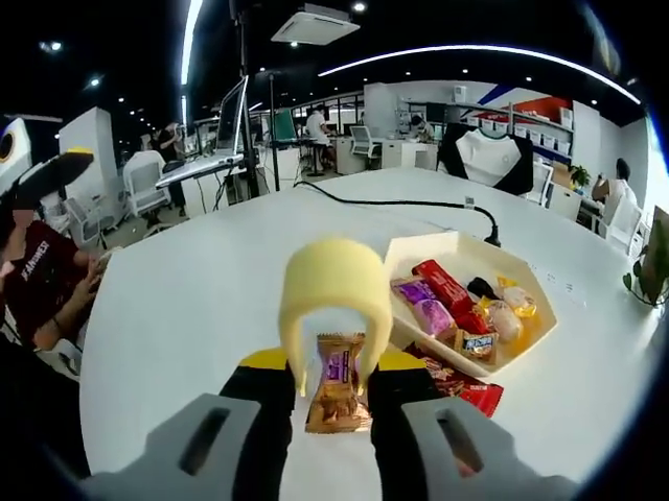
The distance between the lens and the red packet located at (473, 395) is 4 inches.
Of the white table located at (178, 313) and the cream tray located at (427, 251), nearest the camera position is the white table.
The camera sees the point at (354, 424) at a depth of 4 inches.
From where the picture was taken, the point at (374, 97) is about 180 inches away.
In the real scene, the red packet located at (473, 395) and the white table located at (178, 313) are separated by 12 inches, point to point.
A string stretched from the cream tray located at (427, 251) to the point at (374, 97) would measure 231 inches.
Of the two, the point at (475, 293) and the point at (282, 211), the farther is the point at (282, 211).
